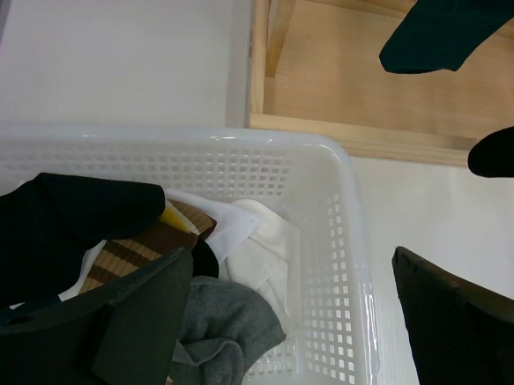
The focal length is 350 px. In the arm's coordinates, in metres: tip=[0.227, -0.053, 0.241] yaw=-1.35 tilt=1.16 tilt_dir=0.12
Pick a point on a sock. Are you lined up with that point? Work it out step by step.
Sock: at (439, 33)
Where the gripper would land if it went straight down: (248, 286)
Gap right in the picture ≈ 0.136 m
Gap up in the picture ≈ 0.194 m
Picture right, in the arm's axes = (cos(yaw), sin(yaw)) = (cos(-1.35), sin(-1.35)) = (0.219, -0.976)
Picture up, in the arm's axes = (-sin(yaw), cos(yaw)) = (0.976, 0.219)
Move = gap right · picture right + gap up · picture up = 0.136 · (0.219, -0.976) + 0.194 · (0.976, 0.219) = (0.219, -0.090) m
New position = tip + move = (0.227, -0.053) + (0.219, -0.090) = (0.446, -0.143) m
Distance to move = √(0.219² + (-0.090)²) = 0.237 m
Lined up (within 0.02 m)? 0.237 ≥ 0.02, so no
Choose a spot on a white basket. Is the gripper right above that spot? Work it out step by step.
White basket: at (316, 378)
Where the gripper would land if it went straight down: (248, 286)
Gap right in the picture ≈ 0.065 m
Gap up in the picture ≈ -0.085 m
Picture right, in the arm's axes = (cos(yaw), sin(yaw)) = (cos(-1.35), sin(-1.35)) = (0.219, -0.976)
Picture up, in the arm's axes = (-sin(yaw), cos(yaw)) = (0.976, 0.219)
Move = gap right · picture right + gap up · picture up = 0.065 · (0.219, -0.976) + (-0.085) · (0.976, 0.219) = (-0.069, -0.082) m
New position = tip + move = (0.227, -0.053) + (-0.069, -0.082) = (0.158, -0.135) m
Distance to move = √((-0.069)² + (-0.082)²) = 0.107 m
Lined up (within 0.02 m)? 0.107 ≥ 0.02, so no
